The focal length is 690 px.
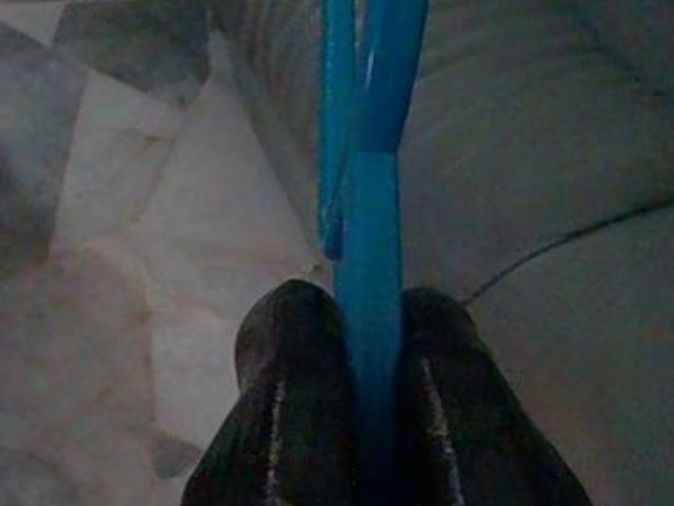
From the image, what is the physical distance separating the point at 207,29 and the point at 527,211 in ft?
2.44

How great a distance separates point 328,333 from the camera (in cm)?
7.9

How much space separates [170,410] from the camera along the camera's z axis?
71.6cm

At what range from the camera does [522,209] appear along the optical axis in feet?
1.31

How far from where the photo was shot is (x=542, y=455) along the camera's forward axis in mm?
65

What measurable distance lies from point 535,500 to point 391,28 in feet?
0.17

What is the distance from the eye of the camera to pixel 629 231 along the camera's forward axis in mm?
387

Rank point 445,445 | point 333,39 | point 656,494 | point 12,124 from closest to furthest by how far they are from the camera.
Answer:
point 445,445 → point 333,39 → point 656,494 → point 12,124

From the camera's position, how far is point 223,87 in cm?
95.7

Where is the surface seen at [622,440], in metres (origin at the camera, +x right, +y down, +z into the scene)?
(0.147, 0.097, 0.356)

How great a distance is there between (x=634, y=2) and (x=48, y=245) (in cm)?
65.2

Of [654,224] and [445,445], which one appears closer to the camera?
[445,445]

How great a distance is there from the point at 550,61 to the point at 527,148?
0.07 meters

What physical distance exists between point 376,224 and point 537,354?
1.068 feet

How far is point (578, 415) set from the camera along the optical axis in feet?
1.21

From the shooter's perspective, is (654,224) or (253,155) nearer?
(654,224)

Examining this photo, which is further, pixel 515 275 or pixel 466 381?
pixel 515 275

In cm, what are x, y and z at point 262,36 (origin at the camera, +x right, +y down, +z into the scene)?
(-6.0, -17.3, 55.4)

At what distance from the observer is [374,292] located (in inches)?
3.05

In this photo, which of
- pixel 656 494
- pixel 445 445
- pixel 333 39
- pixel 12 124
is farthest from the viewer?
pixel 12 124

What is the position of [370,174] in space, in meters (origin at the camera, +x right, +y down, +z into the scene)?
(0.004, -0.009, 0.084)

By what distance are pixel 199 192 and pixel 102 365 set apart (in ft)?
0.83

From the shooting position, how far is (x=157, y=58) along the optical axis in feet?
3.17
